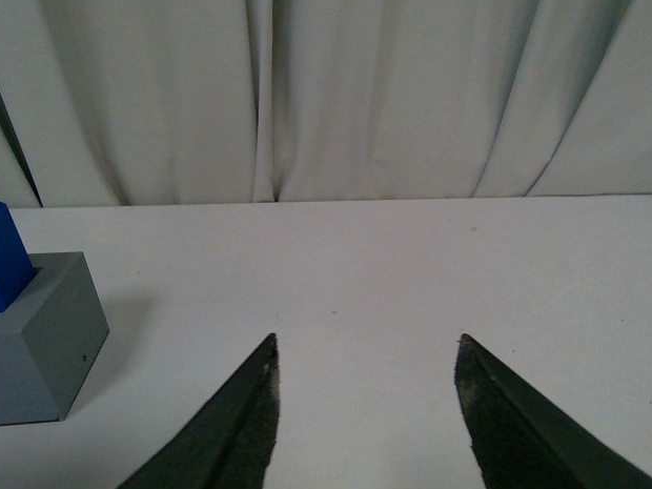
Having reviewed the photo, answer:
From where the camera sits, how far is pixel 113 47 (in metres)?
0.469

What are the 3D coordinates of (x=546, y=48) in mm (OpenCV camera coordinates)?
(250, -222, 474)

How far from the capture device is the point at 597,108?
0.519 m

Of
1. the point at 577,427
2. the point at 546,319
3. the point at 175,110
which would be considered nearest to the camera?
the point at 577,427

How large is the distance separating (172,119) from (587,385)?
514mm

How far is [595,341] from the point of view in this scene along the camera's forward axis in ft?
1.177

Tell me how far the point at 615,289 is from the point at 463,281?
0.154 m

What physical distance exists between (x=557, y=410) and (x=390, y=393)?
251mm

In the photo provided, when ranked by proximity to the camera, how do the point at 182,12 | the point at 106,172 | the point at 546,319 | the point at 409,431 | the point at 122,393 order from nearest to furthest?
the point at 409,431 → the point at 122,393 → the point at 546,319 → the point at 182,12 → the point at 106,172

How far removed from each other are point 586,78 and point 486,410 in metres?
0.564

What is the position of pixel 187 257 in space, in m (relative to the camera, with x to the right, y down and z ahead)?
(-0.157, 0.014, 0.475)

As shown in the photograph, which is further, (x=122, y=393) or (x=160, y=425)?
(x=122, y=393)

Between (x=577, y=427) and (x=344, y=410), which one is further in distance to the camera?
(x=344, y=410)

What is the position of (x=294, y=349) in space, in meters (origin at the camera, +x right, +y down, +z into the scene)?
(-0.026, 0.088, 0.349)

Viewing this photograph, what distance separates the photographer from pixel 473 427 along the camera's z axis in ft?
0.290

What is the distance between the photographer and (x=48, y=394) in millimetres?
273

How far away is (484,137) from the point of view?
559 mm

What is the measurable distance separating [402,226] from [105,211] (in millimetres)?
406

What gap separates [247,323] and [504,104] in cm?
41.9

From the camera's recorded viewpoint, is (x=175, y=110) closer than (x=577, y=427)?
No

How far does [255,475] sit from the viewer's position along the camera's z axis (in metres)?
0.077

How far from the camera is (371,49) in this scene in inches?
18.92

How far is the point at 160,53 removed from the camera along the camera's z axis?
47.2cm
